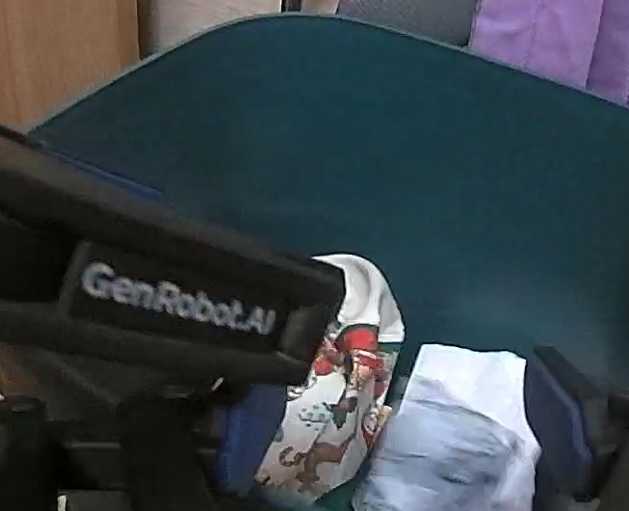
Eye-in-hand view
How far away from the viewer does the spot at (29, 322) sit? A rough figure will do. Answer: 3 inches.
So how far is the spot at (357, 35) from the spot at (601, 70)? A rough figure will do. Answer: 5 inches.
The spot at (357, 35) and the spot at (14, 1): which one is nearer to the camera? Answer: The spot at (357, 35).
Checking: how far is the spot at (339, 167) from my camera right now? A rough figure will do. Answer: 14 inches.
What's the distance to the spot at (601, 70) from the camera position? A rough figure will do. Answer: 13 inches.
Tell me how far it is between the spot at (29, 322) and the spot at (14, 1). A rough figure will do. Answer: 29 inches.
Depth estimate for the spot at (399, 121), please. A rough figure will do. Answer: 13 inches.
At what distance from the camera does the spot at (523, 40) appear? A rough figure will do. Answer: 12 inches.
